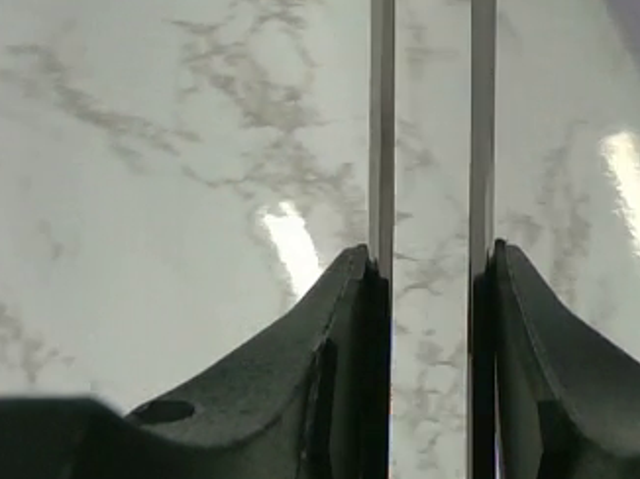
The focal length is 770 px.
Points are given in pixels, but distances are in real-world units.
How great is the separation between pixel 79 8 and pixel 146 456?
1.128 feet

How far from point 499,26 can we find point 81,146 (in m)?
0.195

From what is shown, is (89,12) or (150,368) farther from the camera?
(150,368)

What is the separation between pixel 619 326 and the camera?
34.7 centimetres

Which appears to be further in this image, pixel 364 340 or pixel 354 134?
pixel 354 134

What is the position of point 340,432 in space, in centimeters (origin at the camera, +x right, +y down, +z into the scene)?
(0.3, 2.2, 9.0)

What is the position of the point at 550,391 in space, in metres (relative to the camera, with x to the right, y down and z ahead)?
(0.024, 0.016, 0.079)

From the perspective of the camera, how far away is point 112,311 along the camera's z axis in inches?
14.80

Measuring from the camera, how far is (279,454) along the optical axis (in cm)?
6.1

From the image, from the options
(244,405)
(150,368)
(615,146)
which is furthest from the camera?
(150,368)

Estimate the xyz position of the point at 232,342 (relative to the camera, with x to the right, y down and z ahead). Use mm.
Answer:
(-39, 47, 372)

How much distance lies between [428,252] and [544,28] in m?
0.114

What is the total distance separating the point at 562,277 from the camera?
0.346 meters

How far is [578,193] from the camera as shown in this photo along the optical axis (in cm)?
33.8

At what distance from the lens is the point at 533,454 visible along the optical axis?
0.078 metres

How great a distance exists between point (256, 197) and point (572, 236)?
14.5cm

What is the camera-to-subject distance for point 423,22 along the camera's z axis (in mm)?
333

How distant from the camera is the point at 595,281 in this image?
345mm

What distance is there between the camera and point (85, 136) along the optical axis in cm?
36.2

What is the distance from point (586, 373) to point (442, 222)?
0.876ft

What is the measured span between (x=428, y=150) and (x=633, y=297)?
4.61 inches

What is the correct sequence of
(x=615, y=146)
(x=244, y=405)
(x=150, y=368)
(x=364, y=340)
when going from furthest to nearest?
(x=150, y=368) > (x=615, y=146) > (x=364, y=340) > (x=244, y=405)
